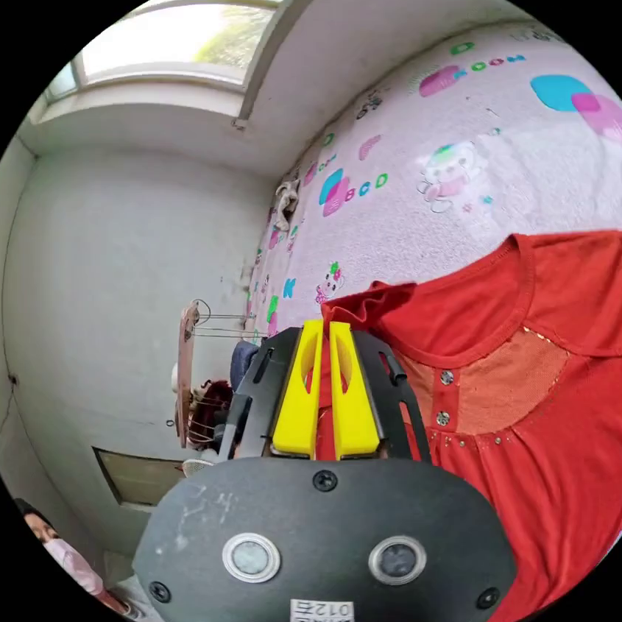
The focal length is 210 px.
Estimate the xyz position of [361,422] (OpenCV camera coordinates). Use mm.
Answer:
(17, 38, 64)

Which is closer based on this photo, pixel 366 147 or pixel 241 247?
pixel 366 147

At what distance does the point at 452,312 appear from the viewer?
28.8cm

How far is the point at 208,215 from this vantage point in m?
1.723

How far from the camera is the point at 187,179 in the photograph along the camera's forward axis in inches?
61.61

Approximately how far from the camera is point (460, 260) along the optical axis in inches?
11.42

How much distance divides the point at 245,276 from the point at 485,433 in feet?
6.746

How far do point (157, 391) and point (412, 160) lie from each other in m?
2.471

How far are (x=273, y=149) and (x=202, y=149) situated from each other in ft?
2.334

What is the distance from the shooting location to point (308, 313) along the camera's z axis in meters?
0.765

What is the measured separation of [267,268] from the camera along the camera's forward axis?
1.548 m

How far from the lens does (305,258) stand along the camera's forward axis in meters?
0.894

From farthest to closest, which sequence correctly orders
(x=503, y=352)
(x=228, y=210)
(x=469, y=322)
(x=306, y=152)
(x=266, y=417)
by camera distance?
1. (x=228, y=210)
2. (x=306, y=152)
3. (x=469, y=322)
4. (x=503, y=352)
5. (x=266, y=417)

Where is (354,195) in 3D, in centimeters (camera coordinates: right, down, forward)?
(14.4, -39.8, 64.0)

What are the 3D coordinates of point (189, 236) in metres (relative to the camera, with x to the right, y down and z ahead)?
(-1.130, -0.690, 1.676)

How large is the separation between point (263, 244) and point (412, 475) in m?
2.020

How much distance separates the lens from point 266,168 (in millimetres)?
1673

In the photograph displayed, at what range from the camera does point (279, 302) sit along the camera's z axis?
110.9 centimetres

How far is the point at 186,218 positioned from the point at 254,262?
79.6cm

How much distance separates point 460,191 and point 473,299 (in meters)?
0.220

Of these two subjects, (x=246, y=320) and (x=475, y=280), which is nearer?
(x=475, y=280)

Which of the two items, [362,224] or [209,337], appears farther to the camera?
[209,337]

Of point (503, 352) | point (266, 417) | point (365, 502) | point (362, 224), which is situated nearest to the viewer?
point (365, 502)
